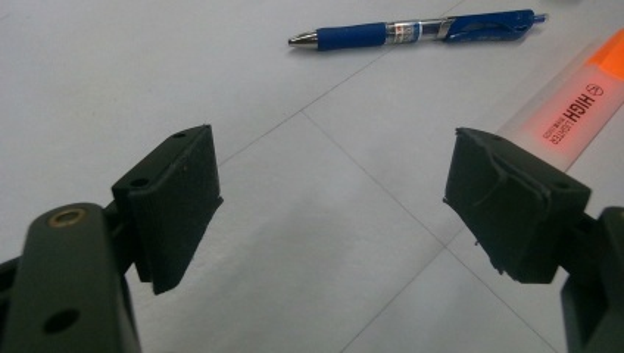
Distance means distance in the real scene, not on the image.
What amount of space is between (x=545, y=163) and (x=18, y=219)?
0.196 metres

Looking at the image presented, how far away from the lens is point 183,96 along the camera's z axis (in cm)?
16.9

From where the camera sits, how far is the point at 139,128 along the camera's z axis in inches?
6.27

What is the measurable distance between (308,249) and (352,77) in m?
0.097

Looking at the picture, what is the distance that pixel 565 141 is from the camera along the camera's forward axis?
0.136m

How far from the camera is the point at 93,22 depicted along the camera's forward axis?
19.5 cm

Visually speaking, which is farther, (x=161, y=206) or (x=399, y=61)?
(x=399, y=61)

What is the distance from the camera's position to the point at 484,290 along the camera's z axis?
0.123 meters

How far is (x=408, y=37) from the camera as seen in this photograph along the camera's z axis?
0.587ft

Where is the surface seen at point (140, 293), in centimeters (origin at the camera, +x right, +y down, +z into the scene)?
(-6.7, 4.5, 12.3)

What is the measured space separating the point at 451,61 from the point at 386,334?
0.479 ft

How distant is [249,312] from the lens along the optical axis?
120 millimetres

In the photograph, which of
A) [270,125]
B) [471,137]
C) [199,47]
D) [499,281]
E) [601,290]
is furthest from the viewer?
[199,47]

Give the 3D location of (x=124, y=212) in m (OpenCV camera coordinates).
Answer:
(-0.042, 0.008, 0.071)

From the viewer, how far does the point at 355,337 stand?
0.382 feet

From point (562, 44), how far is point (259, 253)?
0.203 meters

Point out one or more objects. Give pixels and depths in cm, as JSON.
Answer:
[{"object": "orange highlighter", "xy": [580, 103], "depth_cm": 14.5}, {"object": "blue pen", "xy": [418, 31], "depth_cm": 17.8}]

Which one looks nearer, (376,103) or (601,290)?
(601,290)
